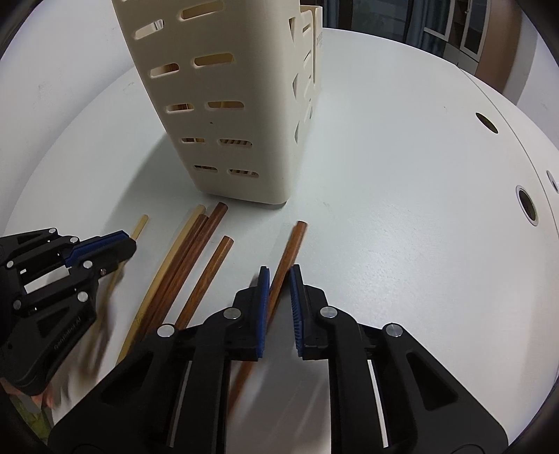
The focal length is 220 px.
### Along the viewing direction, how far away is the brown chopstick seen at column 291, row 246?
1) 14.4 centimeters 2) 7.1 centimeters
1

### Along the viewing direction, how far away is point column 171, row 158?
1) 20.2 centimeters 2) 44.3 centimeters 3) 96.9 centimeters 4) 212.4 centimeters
1

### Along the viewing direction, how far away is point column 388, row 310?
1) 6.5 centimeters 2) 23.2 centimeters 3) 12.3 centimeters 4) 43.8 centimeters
3

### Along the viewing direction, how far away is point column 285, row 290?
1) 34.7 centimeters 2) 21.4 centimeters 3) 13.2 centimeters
3

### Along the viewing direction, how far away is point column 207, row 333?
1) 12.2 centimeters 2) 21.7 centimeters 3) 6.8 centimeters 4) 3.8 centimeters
3

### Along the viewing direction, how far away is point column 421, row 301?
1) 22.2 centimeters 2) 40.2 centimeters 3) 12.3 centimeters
3

